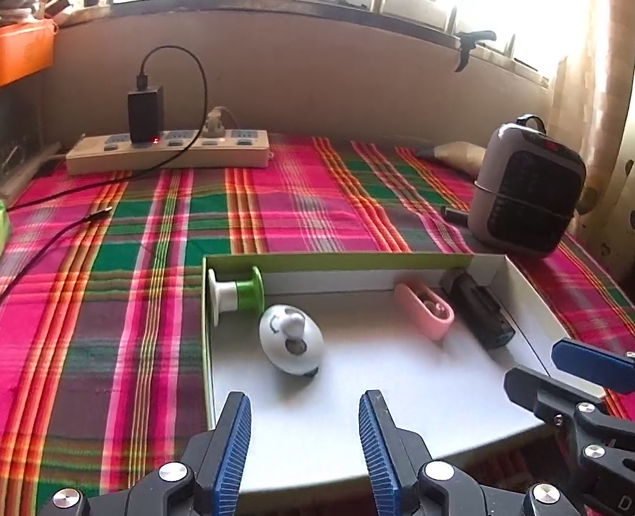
Which of these is closer to the viewer: pixel (389, 497) or pixel (143, 379)? pixel (389, 497)
Could you check which is nearer to the camera, pixel (486, 502) or pixel (120, 387)? pixel (486, 502)
Determine whether pixel (192, 282) or pixel (416, 69) is closer to the camera. pixel (192, 282)
I'd like the distance from the camera to pixel (333, 360). Measure in m. Round it. 0.21
How long would a straight line from pixel (416, 69) to pixel (120, 387) be (m)? Round it. 0.61
